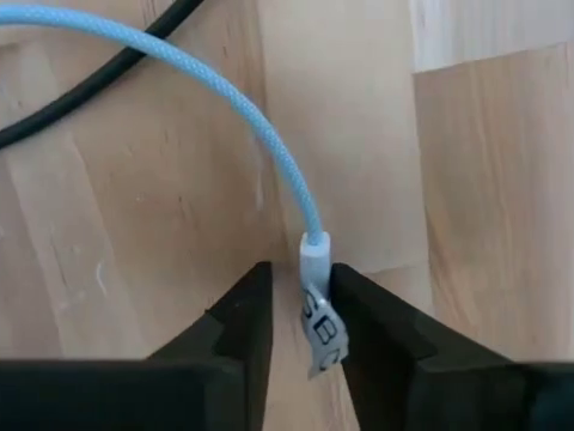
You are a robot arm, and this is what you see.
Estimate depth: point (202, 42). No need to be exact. 9 cm
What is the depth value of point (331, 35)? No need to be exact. 9 cm
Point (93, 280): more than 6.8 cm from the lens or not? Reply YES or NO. YES
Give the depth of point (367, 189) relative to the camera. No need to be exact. 11 cm
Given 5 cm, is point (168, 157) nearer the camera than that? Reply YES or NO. NO
